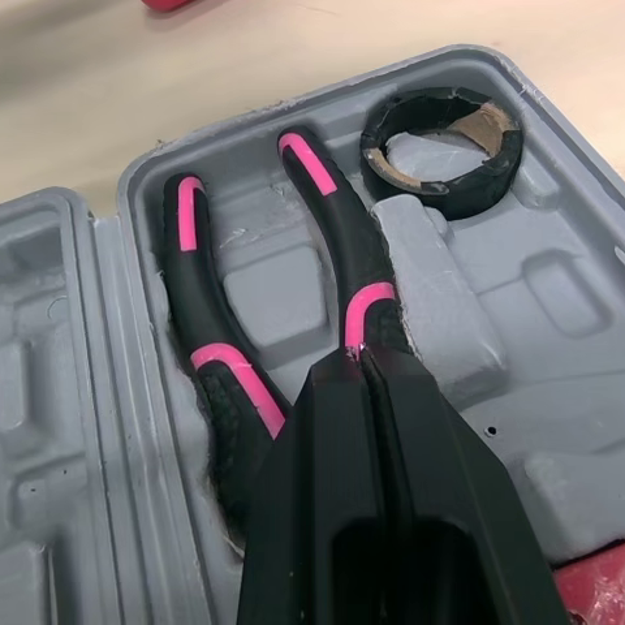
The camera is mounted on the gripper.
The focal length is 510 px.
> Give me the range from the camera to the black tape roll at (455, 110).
about 14.7 centimeters
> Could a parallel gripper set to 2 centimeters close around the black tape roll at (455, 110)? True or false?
false
